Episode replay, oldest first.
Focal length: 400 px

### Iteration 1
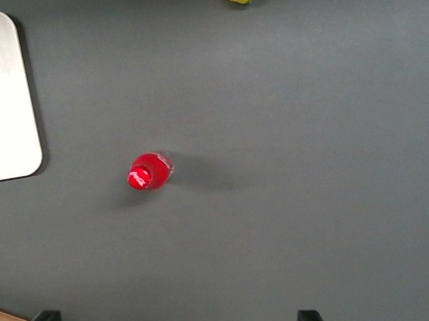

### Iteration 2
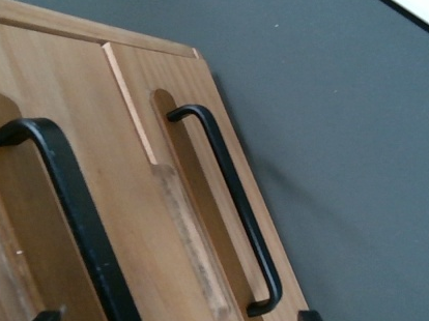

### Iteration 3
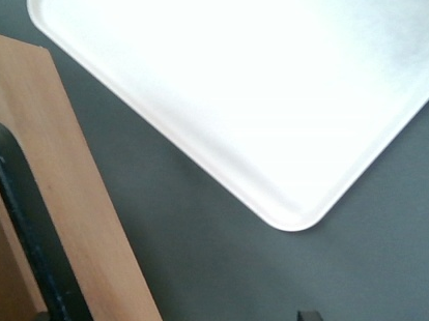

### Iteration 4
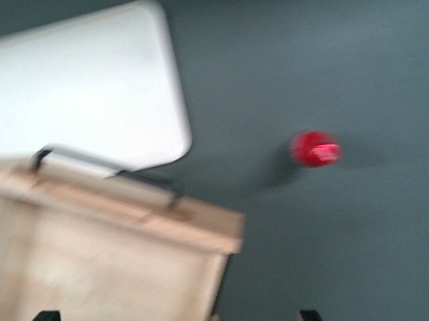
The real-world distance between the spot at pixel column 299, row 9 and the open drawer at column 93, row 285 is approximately 52.2 cm.
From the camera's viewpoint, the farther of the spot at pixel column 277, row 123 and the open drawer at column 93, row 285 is the spot at pixel column 277, row 123.
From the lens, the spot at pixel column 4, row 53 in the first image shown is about 64.8 cm away.
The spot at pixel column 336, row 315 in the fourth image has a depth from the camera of 69.9 cm.
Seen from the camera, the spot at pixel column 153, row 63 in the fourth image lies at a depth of 68.1 cm.
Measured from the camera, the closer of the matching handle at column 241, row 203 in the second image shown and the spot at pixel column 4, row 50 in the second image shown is the spot at pixel column 4, row 50 in the second image shown.
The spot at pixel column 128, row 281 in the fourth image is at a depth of 43.2 cm.
